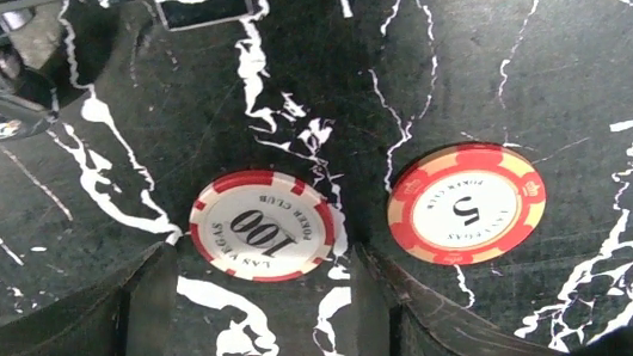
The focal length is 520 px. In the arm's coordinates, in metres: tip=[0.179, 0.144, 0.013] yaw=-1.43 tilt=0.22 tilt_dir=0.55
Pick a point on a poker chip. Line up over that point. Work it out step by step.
Poker chip: at (467, 202)
Going straight down, the gripper lands at: (260, 253)
Offset right in the image: about 0.055 m
Offset up in the image: about 0.022 m
Image right, in the arm's axes = (cos(yaw), sin(yaw)) = (cos(-1.43), sin(-1.43)) = (0.140, -0.990)
Image up, in the arm's axes = (-sin(yaw), cos(yaw)) = (0.990, 0.140)
Move = offset right * image right + offset up * image up = 0.055 * (0.140, -0.990) + 0.022 * (0.990, 0.140) = (0.029, -0.051) m
Target = tip + move = (0.179, 0.144) + (0.029, -0.051) = (0.208, 0.093) m
Distance to move = sqrt(0.029^2 + (-0.051)^2) = 0.059 m
Lined up already (within 0.02 m)? 0.059 >= 0.02, so no
